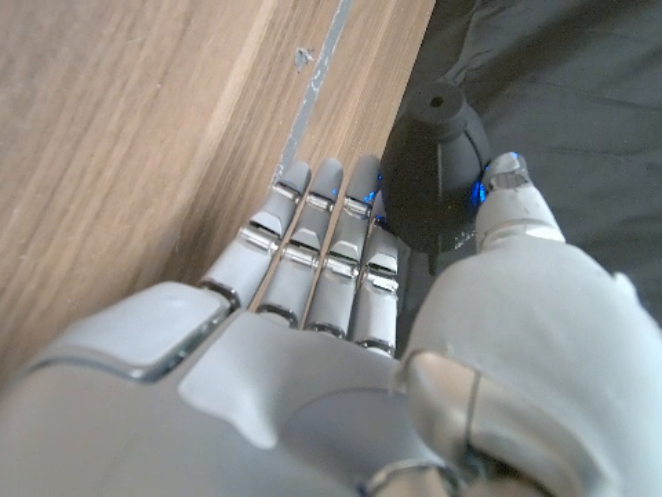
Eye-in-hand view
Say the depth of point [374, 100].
roughly 420mm
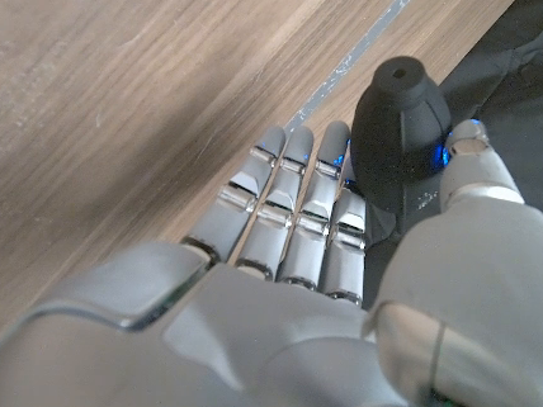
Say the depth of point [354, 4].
roughly 229mm
